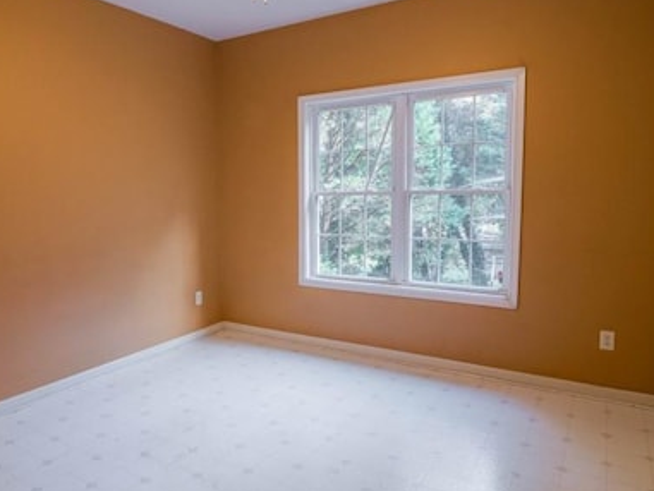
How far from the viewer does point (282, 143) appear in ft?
13.9

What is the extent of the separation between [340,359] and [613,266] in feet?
6.23

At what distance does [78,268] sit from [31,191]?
2.03ft

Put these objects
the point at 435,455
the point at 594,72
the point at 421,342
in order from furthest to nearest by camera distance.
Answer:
the point at 421,342 > the point at 594,72 > the point at 435,455

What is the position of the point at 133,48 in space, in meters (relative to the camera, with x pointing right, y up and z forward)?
(-1.47, 1.49, 3.54)

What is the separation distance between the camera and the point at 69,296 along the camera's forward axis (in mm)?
3173

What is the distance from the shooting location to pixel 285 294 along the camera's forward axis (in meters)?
4.35

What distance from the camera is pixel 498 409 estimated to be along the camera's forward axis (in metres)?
3.20

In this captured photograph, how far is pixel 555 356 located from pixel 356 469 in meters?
1.73

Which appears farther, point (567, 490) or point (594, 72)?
point (594, 72)

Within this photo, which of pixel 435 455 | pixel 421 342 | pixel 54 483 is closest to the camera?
pixel 54 483

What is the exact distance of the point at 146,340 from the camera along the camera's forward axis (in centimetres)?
382

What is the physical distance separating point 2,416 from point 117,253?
1.31 metres

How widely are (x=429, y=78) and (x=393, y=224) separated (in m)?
1.08

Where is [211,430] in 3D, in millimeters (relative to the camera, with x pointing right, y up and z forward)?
(-657, -1035, 2736)

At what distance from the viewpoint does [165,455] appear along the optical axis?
2437 millimetres

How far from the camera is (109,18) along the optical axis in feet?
10.9

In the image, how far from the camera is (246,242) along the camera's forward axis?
4.50 m

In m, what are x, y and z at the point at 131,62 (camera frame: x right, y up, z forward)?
(-1.48, 1.38, 3.53)

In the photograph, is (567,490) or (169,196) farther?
(169,196)

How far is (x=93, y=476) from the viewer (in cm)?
222

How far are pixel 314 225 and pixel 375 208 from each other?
549 mm

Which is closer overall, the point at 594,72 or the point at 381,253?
the point at 594,72
